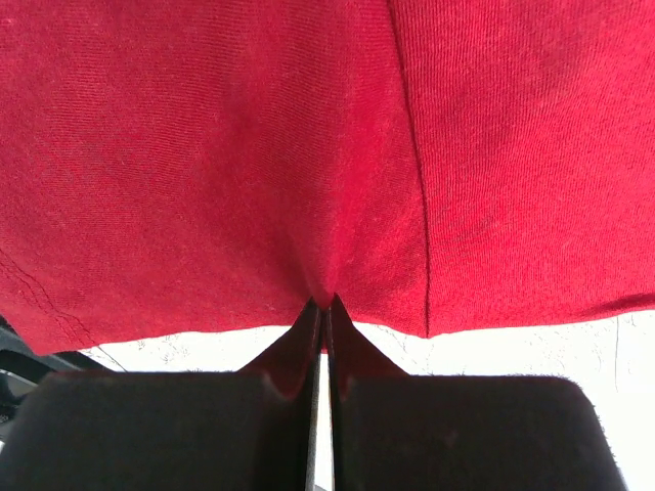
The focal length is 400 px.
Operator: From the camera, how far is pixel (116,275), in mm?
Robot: 138 millimetres.
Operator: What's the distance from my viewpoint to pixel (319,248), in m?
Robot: 0.12 metres.
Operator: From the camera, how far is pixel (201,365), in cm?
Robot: 18 centimetres.
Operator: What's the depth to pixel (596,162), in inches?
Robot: 4 inches.
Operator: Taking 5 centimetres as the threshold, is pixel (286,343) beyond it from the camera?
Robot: Yes.
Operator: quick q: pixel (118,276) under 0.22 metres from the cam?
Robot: Yes.
